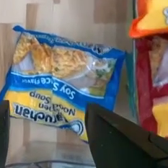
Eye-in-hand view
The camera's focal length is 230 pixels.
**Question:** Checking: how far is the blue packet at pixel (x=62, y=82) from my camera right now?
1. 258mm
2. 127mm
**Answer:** 1. 258mm

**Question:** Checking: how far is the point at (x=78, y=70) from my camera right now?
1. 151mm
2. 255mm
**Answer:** 2. 255mm

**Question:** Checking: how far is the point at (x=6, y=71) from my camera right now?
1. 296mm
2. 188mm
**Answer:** 1. 296mm

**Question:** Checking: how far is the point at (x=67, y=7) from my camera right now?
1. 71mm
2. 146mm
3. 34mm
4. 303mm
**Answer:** 4. 303mm

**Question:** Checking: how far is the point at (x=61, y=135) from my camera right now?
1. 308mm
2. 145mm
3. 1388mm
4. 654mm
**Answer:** 1. 308mm

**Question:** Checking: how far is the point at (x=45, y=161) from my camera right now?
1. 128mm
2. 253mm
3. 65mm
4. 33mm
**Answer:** 2. 253mm

